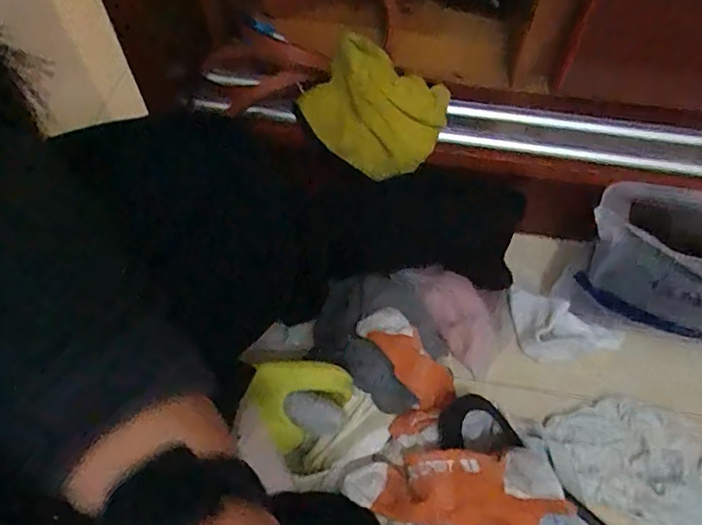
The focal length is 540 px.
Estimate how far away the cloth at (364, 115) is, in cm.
55.0
